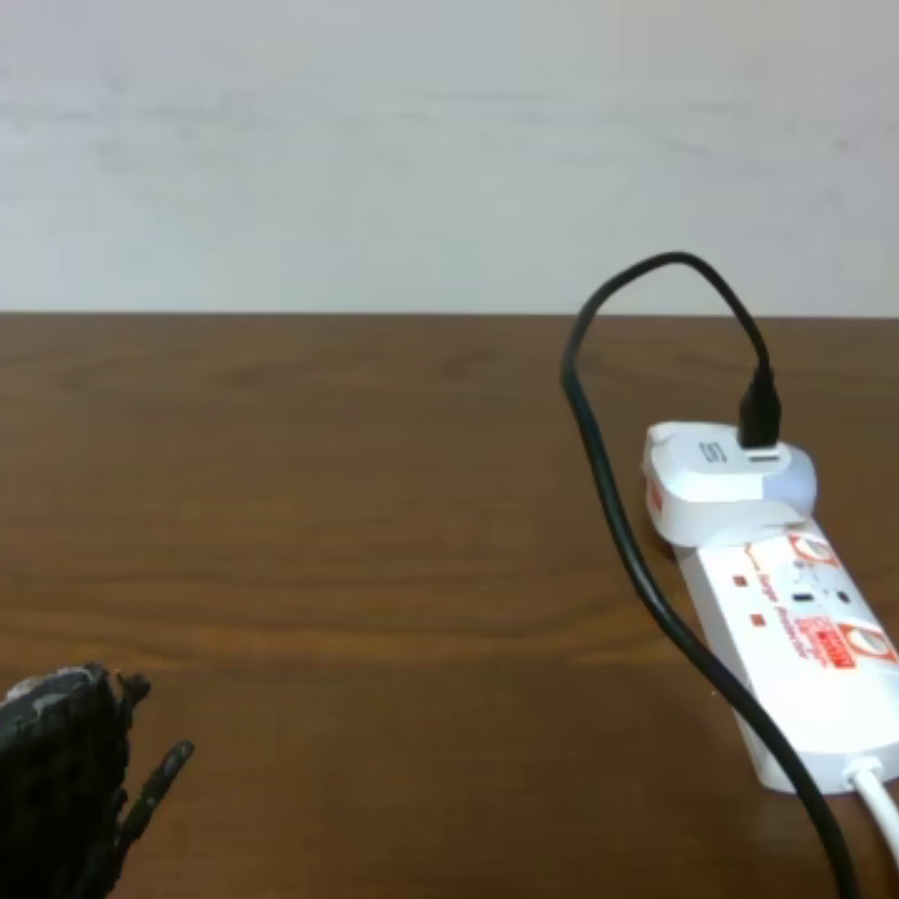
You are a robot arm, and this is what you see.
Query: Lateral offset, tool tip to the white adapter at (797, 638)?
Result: 0.104 meters right.
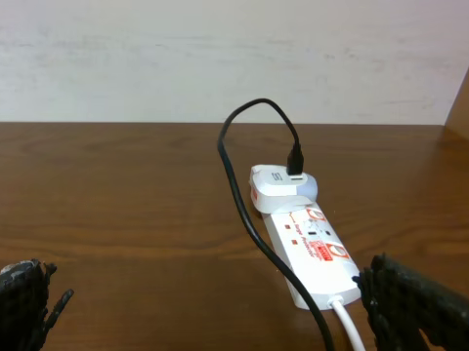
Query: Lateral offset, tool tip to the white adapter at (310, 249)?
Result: 0.104 meters right.
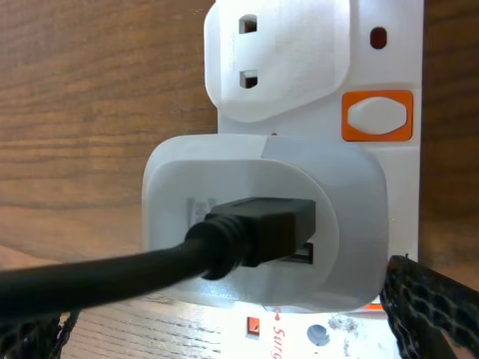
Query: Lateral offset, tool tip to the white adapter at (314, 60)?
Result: 0.032 meters right.
